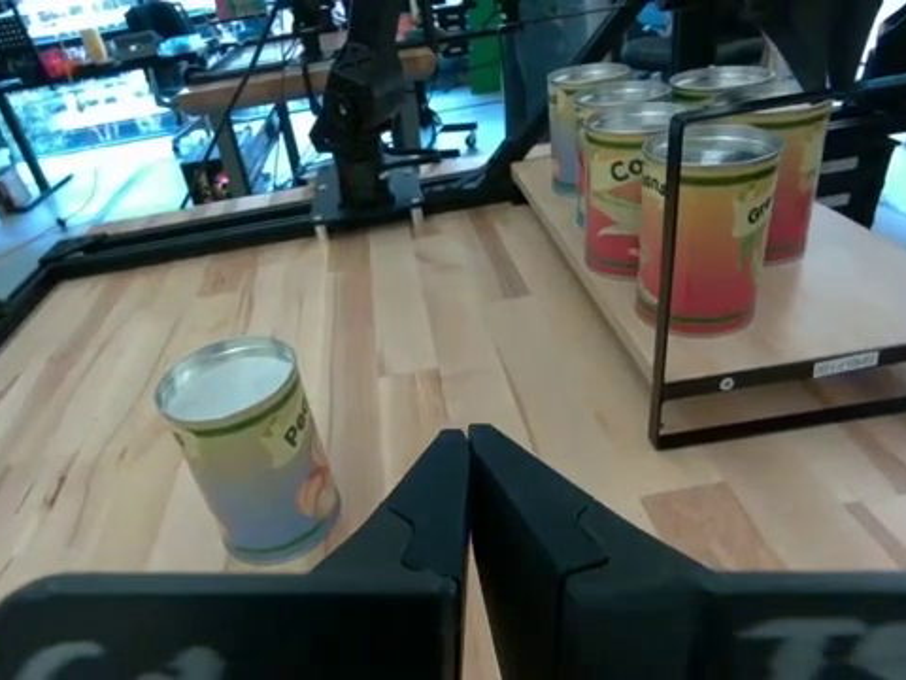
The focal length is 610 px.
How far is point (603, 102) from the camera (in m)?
0.438
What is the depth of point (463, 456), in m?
0.092
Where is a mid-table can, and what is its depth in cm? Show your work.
Location: (616, 133)
Endpoints: (588, 265), (642, 102)
Size in the image = sqrt((642 - 588)^2 + (265 - 102)^2) = 172 px
Physical size: about 11.0 cm
Depth = focal length * physical size / size in the image = 610 * 11.0 / 172 = 39.0 cm
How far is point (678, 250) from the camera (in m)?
0.319
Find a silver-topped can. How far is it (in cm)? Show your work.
Location: (699, 84)
Endpoints: (674, 91), (770, 73)
Size in the image = sqrt((770 - 674)^2 + (91 - 73)^2) = 98 px
Physical size: about 6.7 cm
Depth = focal length * physical size / size in the image = 610 * 6.7 / 98 = 41.7 cm
